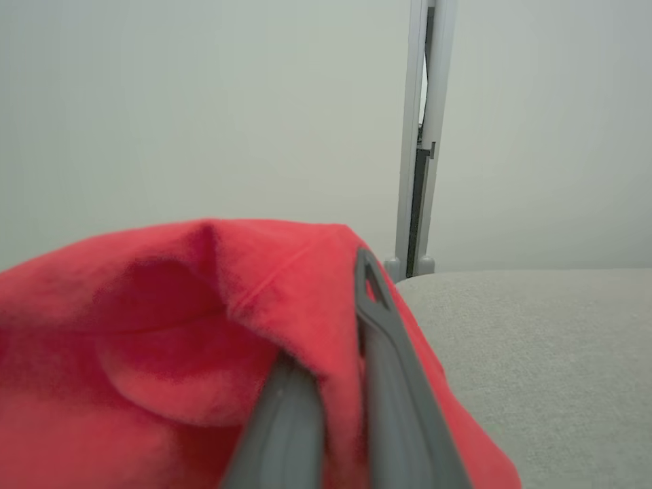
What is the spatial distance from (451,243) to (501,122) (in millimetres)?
270

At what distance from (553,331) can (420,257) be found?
42.9 centimetres

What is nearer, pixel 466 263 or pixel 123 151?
pixel 123 151

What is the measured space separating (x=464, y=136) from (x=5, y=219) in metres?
0.950

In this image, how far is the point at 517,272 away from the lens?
47.8 centimetres

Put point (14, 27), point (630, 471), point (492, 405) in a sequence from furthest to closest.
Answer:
point (14, 27)
point (492, 405)
point (630, 471)

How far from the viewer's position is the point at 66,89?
23.64 inches

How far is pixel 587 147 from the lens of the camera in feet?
2.080

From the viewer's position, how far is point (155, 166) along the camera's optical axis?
2.166 ft

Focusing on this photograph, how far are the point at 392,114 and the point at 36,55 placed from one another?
0.629 m

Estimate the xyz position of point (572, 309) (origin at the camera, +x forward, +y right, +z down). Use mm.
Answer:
(358, 283, 75)

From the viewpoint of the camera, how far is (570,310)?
1.166 feet

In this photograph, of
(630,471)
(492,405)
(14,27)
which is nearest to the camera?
(630,471)

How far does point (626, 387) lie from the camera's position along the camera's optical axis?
0.840 ft

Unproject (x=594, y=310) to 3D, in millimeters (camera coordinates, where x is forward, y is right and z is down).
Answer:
(351, 305, 76)

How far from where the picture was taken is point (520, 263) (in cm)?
75.6

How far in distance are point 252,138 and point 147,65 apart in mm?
210

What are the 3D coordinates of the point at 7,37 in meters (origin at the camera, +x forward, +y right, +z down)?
(0.563, -0.542, -0.352)

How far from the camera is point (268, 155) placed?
652 mm

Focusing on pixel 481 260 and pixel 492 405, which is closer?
pixel 492 405

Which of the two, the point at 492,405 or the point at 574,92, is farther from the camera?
the point at 574,92

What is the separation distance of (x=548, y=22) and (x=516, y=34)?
0.195ft

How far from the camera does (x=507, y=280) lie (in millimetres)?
446
